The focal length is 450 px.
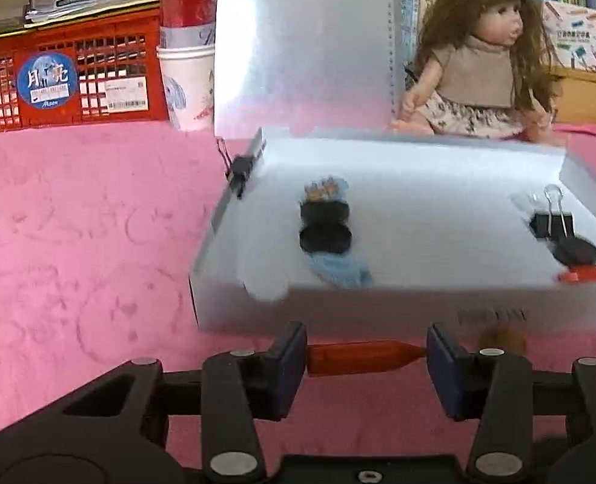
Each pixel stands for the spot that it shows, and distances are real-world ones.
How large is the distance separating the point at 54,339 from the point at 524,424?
23.4 centimetres

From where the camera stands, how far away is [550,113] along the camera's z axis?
0.496 m

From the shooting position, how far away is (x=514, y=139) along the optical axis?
504mm

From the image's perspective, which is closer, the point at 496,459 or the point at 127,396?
the point at 496,459

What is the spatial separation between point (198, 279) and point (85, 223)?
0.172 metres

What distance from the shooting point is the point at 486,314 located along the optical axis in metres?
0.209

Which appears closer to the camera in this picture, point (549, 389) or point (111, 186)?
point (549, 389)

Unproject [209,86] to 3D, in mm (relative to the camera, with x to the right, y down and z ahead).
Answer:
(-107, -178, 500)

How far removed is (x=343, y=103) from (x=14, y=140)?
44.1 centimetres

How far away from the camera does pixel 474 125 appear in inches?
20.48

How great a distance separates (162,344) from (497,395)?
182 millimetres

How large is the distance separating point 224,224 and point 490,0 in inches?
15.16

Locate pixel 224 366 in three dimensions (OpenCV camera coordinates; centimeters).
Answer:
(-1.7, 2.7, 9.6)

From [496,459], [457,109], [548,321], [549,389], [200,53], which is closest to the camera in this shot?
[496,459]

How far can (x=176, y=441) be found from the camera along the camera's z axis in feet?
0.562

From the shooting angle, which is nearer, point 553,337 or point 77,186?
point 553,337

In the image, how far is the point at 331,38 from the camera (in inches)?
19.61

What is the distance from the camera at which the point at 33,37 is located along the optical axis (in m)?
0.495

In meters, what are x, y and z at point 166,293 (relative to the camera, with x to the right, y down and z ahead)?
(-0.078, 0.030, 0.258)

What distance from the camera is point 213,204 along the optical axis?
35.4 centimetres

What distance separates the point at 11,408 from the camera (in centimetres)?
17.8

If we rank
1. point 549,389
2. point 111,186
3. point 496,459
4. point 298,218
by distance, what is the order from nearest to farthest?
point 496,459 < point 549,389 < point 298,218 < point 111,186

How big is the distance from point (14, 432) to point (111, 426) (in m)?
0.019
